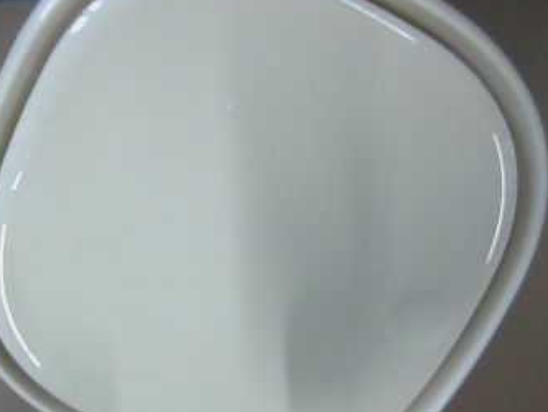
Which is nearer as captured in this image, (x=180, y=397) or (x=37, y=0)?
(x=180, y=397)

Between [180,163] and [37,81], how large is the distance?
3.6 cm

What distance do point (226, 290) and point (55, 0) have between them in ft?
0.242

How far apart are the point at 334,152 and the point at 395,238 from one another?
2.4 cm

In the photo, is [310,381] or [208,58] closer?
[208,58]

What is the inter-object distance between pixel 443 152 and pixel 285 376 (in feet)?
0.206

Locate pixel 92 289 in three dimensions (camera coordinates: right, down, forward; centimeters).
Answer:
(-4.2, 1.9, 17.1)

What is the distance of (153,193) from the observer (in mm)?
168

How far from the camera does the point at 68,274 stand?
0.170 metres

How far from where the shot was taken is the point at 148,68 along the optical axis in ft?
0.528

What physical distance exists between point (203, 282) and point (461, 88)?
70 millimetres

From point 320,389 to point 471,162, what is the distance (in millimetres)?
63

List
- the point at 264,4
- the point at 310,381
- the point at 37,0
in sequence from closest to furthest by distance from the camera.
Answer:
the point at 264,4 → the point at 310,381 → the point at 37,0

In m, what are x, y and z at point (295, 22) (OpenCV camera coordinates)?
(0.004, -0.038, 0.162)

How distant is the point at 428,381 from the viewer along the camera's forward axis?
18.8cm

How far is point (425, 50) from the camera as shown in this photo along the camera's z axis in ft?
0.543

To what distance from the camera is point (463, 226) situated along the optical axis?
17.6 cm

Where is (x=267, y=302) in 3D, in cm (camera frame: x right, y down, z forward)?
(-0.2, 2.2, 17.6)

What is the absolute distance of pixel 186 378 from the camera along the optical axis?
17.8 cm

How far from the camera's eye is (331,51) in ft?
0.537

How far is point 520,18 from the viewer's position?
30.4 cm

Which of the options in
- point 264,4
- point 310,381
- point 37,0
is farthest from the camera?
point 37,0

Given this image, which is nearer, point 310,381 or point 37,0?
point 310,381
